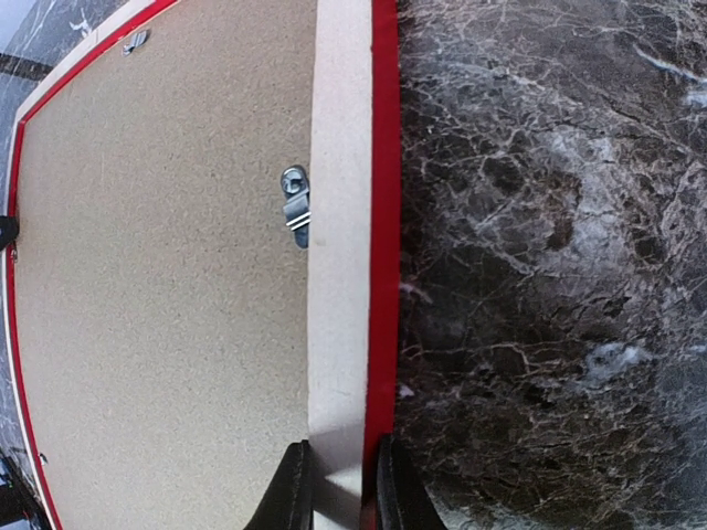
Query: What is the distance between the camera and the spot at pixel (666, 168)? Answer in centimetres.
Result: Looks like 6.6cm.
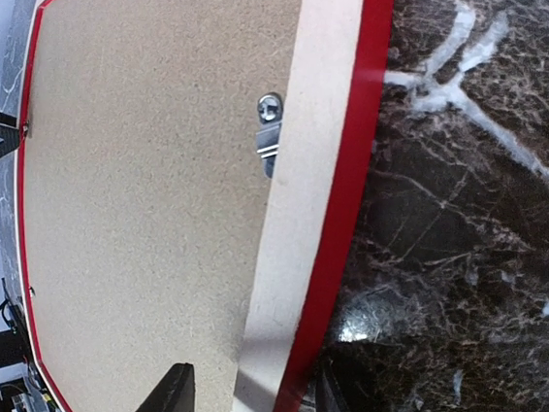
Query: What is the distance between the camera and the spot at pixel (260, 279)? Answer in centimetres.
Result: Looks like 8.9cm.
